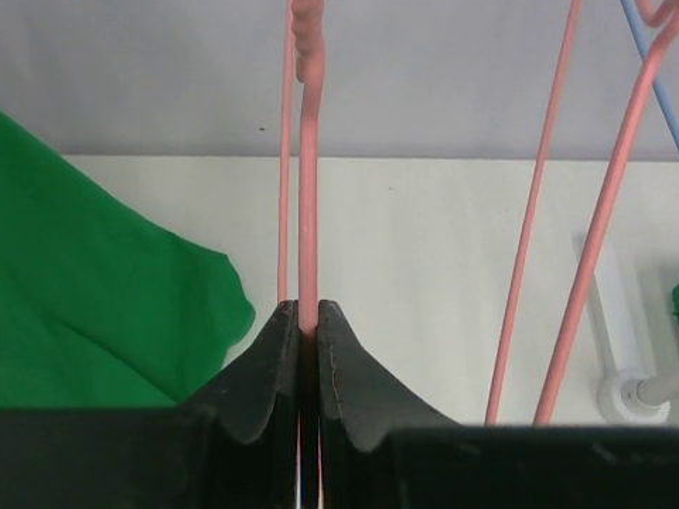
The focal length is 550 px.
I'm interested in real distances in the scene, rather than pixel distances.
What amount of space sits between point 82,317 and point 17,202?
0.130m

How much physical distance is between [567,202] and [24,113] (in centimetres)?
65.8

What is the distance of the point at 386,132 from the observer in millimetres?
670

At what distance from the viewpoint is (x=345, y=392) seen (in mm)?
86

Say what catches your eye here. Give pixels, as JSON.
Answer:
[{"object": "thin pink wire hanger", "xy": [306, 187]}]

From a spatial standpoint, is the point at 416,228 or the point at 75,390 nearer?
the point at 75,390

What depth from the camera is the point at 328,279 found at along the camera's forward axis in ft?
2.039

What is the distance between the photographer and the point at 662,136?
69.5cm

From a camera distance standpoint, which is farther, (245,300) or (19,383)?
(245,300)

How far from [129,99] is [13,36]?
12.9cm

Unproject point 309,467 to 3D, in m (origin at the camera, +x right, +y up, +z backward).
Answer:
(-0.006, -0.043, -0.113)

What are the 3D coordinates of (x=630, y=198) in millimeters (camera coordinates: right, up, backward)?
(355, 69, -694)

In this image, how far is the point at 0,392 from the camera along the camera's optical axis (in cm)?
32.9

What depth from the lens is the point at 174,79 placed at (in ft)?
1.921

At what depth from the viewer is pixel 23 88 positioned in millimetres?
587

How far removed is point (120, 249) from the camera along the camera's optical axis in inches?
19.55

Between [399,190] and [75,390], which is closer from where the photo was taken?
[75,390]

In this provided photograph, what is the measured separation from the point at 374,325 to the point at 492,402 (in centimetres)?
14.1
